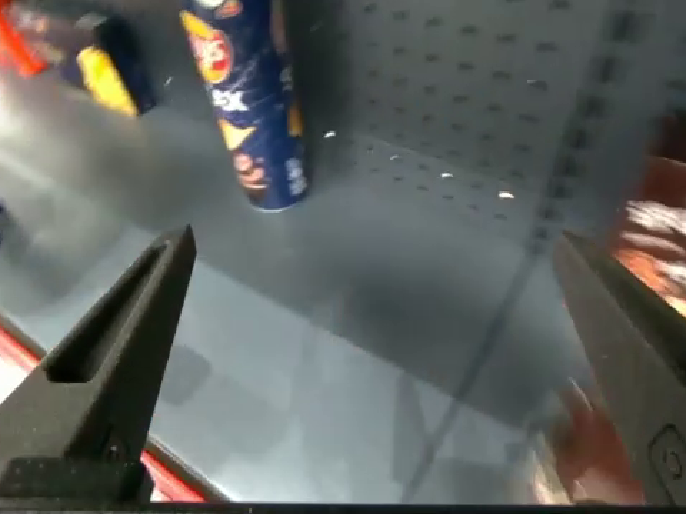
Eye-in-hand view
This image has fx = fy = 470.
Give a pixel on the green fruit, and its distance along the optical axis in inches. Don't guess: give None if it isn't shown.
None
